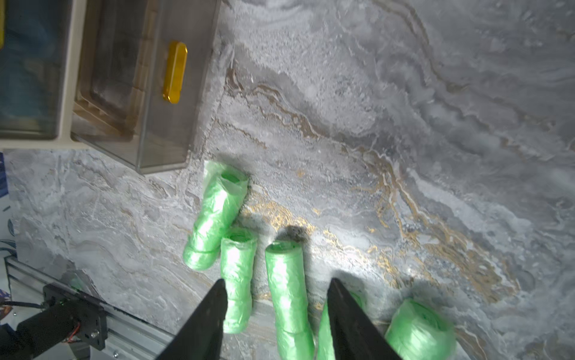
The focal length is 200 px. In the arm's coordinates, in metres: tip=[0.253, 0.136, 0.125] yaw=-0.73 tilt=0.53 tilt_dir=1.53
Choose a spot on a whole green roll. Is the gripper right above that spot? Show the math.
Whole green roll: pixel (238, 241)
Where the gripper would land: (320, 223)
Gap right in the image ≈ -0.078 m
Gap up in the image ≈ -0.018 m
Image right, in the arm's axes = (cos(yaw), sin(yaw)) = (cos(-0.73), sin(-0.73)) = (0.745, -0.667)
Image up, in the arm's axes = (-sin(yaw), cos(yaw)) = (0.667, 0.745)
Move = gap right × image right + gap up × image up = -0.078 × (0.745, -0.667) + (-0.018) × (0.667, 0.745) = (-0.070, 0.039) m
New position = tip + move = (0.253, 0.136) + (-0.070, 0.039) = (0.183, 0.175) m
Distance to move = √((-0.070)² + 0.039²) = 0.080 m
Lined up (within 0.02 m)? 0.080 ≥ 0.02, so no
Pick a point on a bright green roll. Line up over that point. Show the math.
Bright green roll: pixel (420, 335)
Where the gripper would land: (320, 223)
Gap right in the image ≈ 0.080 m
Gap up in the image ≈ -0.061 m
Image right, in the arm's axes = (cos(yaw), sin(yaw)) = (cos(-0.73), sin(-0.73)) = (0.745, -0.667)
Image up, in the arm's axes = (-sin(yaw), cos(yaw)) = (0.667, 0.745)
Move = gap right × image right + gap up × image up = 0.080 × (0.745, -0.667) + (-0.061) × (0.667, 0.745) = (0.019, -0.099) m
New position = tip + move = (0.253, 0.136) + (0.019, -0.099) = (0.272, 0.037) m
Distance to move = √(0.019² + (-0.099)²) = 0.101 m
Already lined up (within 0.02 m)? 0.101 ≥ 0.02, so no
